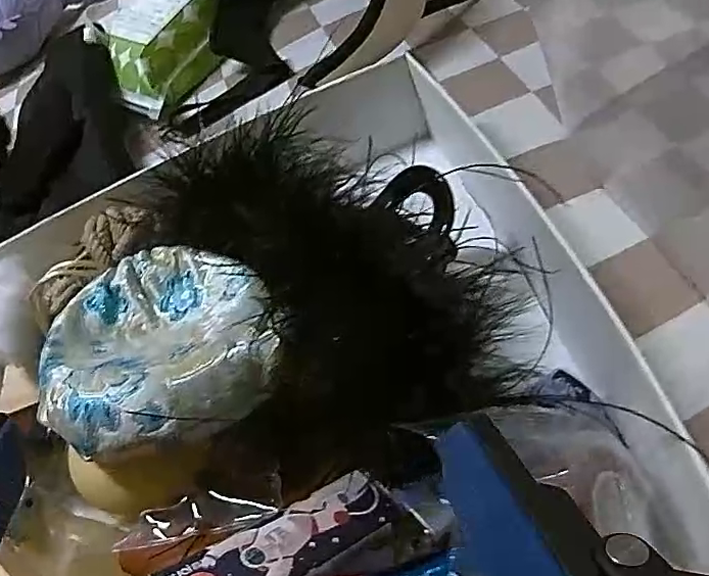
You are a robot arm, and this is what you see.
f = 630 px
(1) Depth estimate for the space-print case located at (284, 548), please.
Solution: 16.2 centimeters from the camera.
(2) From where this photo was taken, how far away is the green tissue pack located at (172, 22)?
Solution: Estimated at 39.5 centimeters.
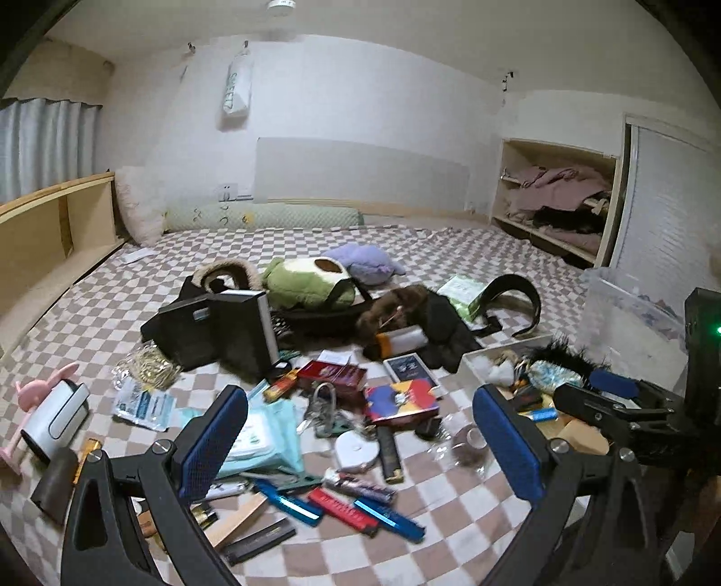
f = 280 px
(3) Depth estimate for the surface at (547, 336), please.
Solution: 47.5 centimeters from the camera.
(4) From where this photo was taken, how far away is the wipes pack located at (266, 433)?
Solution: Estimated at 27.6 centimeters.
